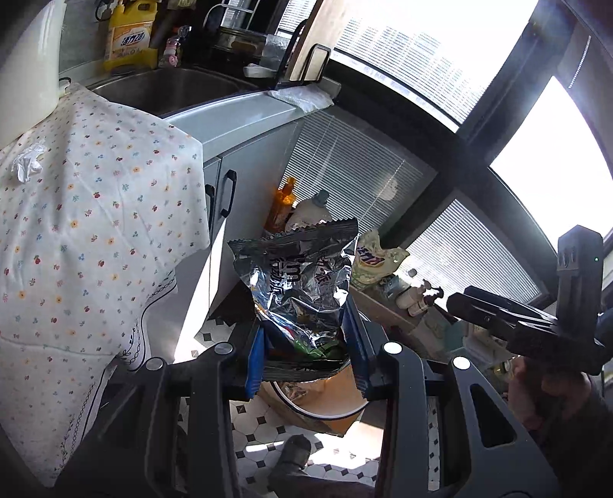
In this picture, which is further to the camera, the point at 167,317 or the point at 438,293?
the point at 438,293

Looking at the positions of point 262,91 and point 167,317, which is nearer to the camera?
point 262,91

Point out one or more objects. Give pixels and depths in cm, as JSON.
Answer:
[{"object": "crinkled silver snack bag", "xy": [297, 291], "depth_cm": 10.7}, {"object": "white bin", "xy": [326, 406], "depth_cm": 41.4}, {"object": "tiled floor", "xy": [261, 421], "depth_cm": 78.4}]

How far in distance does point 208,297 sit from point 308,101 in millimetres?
666

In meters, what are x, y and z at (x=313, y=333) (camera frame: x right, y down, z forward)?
(0.003, 0.039, 0.100)

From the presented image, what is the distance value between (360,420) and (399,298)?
2.142 ft

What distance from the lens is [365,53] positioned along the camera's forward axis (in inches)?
20.36

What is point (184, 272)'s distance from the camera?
45.8 cm

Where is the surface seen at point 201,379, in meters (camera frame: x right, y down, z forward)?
(-0.032, 0.041, 0.059)

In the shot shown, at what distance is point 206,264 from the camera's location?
0.561m

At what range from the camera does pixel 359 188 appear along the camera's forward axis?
797 mm

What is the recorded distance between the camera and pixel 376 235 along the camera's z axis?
2.574 feet

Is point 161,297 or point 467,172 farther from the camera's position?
point 467,172

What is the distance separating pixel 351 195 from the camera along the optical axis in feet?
2.719

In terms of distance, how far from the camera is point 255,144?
1.373 ft

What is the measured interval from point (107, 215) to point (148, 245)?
0.080 meters

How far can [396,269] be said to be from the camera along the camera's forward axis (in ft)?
2.691

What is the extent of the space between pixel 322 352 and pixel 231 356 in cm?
4.5
